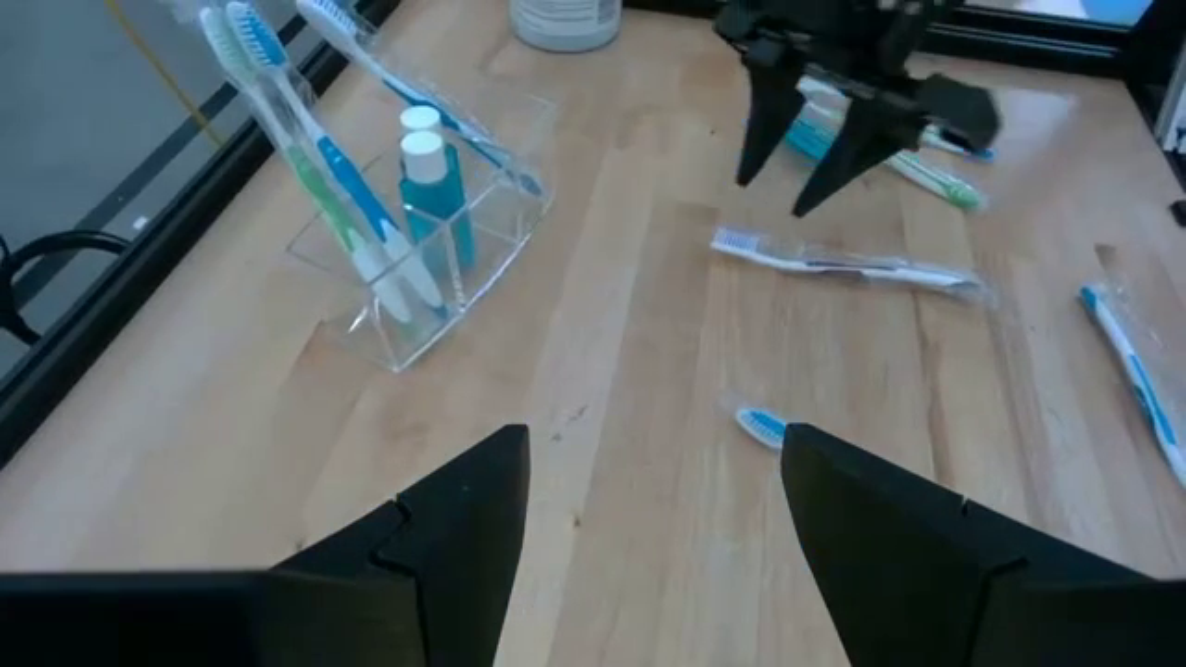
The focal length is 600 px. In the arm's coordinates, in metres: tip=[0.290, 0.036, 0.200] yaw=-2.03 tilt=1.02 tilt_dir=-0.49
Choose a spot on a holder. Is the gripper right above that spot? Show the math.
Holder: pixel (410, 286)
Where the gripper would land: (597, 663)
Offset right in the picture: about -0.110 m
Offset up in the picture: about 0.183 m
Picture right, in the arm's axes = (cos(yaw), sin(yaw)) = (cos(-2.03), sin(-2.03)) = (-0.443, -0.896)
Picture up, in the arm's axes = (-sin(yaw), cos(yaw)) = (0.896, -0.443)
Move = offset right * picture right + offset up * picture up = -0.110 * (-0.443, -0.896) + 0.183 * (0.896, -0.443) = (0.213, 0.017) m
New position = tip + move = (0.290, 0.036) + (0.213, 0.017) = (0.503, 0.053) m
Distance to move = sqrt(0.213^2 + 0.017^2) = 0.214 m
Lined up (within 0.02 m)? 0.214 >= 0.02, so no
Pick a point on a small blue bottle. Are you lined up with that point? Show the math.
Small blue bottle: pixel (430, 184)
Where the gripper would land: (597, 663)
Offset right in the picture: about -0.100 m
Offset up in the picture: about 0.229 m
Picture right, in the arm's axes = (cos(yaw), sin(yaw)) = (cos(-2.03), sin(-2.03)) = (-0.443, -0.896)
Picture up, in the arm's axes = (-sin(yaw), cos(yaw)) = (0.896, -0.443)
Move = offset right * picture right + offset up * picture up = -0.100 * (-0.443, -0.896) + 0.229 * (0.896, -0.443) = (0.249, -0.012) m
New position = tip + move = (0.290, 0.036) + (0.249, -0.012) = (0.539, 0.024) m
Distance to move = sqrt(0.249^2 + (-0.012)^2) = 0.249 m
Lined up (within 0.02 m)? 0.249 >= 0.02, so no
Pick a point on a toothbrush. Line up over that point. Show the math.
Toothbrush: pixel (1094, 293)
Where the gripper would land: (597, 663)
Offset right in the picture: about 0.333 m
Offset up in the picture: about 0.219 m
Picture right, in the arm's axes = (cos(yaw), sin(yaw)) = (cos(-2.03), sin(-2.03)) = (-0.443, -0.896)
Picture up, in the arm's axes = (-sin(yaw), cos(yaw)) = (0.896, -0.443)
Move = offset right * picture right + offset up * picture up = 0.333 * (-0.443, -0.896) + 0.219 * (0.896, -0.443) = (0.049, -0.395) m
New position = tip + move = (0.290, 0.036) + (0.049, -0.395) = (0.339, -0.359) m
Distance to move = sqrt(0.049^2 + (-0.395)^2) = 0.398 m
Lined up to begin with (within 0.02 m)? 0.398 >= 0.02, so no
